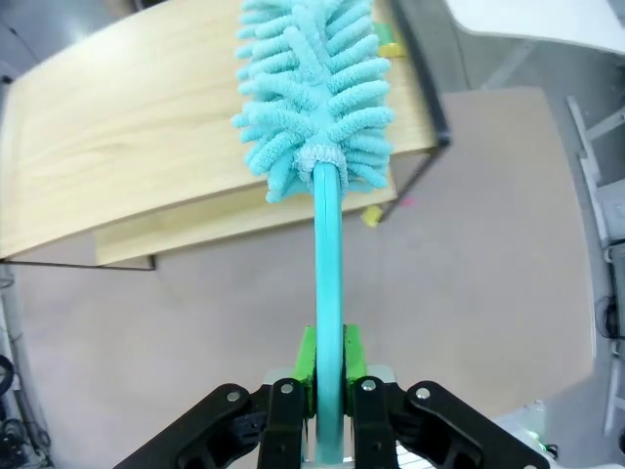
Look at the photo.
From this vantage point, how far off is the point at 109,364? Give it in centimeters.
57.2 centimeters.

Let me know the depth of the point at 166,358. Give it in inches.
22.4 inches.

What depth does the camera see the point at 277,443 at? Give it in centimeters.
8.1 centimeters.

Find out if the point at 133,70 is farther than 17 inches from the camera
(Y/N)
N.

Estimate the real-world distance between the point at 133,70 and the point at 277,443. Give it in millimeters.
296 millimeters.

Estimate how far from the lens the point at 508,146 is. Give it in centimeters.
55.9 centimeters.

